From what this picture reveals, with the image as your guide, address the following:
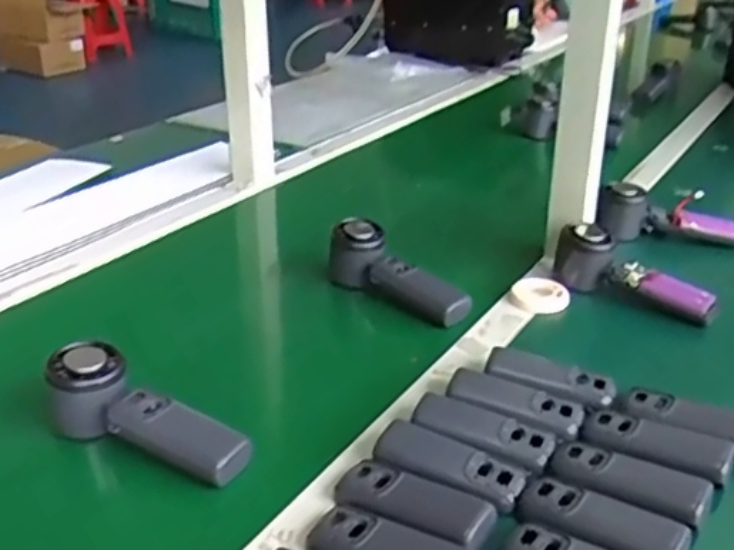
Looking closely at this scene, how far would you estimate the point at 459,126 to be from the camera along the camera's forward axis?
1695 millimetres

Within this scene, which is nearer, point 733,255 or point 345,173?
point 733,255

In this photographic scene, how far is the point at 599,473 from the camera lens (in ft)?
1.813

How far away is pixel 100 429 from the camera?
1.958 feet

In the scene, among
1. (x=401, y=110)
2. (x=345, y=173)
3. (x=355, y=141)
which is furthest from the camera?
(x=345, y=173)

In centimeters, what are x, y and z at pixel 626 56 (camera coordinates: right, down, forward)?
(84.6, -71.3, 264.2)

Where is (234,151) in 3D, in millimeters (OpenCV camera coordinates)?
(-174, -162, 1081)

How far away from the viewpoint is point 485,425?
597 millimetres

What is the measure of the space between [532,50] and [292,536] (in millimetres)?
1513

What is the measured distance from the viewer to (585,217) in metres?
0.851

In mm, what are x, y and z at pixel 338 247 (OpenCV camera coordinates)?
(-28, -28, 822)

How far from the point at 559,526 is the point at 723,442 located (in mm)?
160

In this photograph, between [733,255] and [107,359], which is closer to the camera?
[107,359]

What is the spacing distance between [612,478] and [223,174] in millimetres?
676

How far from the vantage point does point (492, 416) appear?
23.99 inches

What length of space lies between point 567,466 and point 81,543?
583mm

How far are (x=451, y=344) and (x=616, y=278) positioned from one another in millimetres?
177

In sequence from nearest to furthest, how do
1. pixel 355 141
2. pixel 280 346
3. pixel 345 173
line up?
pixel 280 346 → pixel 355 141 → pixel 345 173

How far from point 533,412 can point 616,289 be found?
240 millimetres

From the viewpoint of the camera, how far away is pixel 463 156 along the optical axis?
1660 mm

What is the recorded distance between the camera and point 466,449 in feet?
1.868

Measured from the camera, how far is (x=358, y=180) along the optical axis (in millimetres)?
1719

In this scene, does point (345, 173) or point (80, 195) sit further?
point (345, 173)
